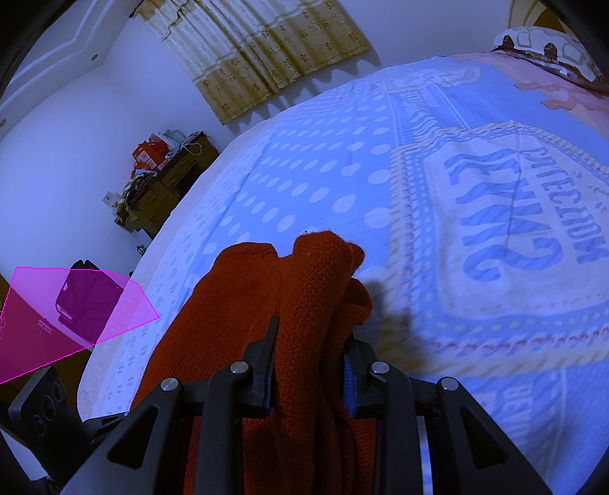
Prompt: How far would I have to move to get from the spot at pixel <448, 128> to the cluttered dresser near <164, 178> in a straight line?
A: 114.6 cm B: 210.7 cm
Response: B: 210.7 cm

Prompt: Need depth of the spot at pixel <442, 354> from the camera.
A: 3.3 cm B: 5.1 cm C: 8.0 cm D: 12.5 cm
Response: D: 12.5 cm

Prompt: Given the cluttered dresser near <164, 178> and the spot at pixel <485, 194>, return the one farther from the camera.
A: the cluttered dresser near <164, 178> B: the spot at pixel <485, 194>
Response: A: the cluttered dresser near <164, 178>

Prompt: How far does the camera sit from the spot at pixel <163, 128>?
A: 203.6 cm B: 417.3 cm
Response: A: 203.6 cm

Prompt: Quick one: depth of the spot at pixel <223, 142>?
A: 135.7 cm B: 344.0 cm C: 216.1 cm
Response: C: 216.1 cm

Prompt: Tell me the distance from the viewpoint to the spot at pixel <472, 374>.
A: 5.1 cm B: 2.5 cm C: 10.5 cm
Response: C: 10.5 cm

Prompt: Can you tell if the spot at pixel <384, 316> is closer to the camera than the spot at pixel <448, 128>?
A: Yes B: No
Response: A: Yes

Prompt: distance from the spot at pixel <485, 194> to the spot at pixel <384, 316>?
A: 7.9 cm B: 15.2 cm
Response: B: 15.2 cm

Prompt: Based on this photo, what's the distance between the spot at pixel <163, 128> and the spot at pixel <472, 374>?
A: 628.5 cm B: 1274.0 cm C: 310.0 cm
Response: C: 310.0 cm

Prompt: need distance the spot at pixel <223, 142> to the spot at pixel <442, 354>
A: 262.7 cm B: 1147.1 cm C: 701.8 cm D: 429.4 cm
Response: A: 262.7 cm

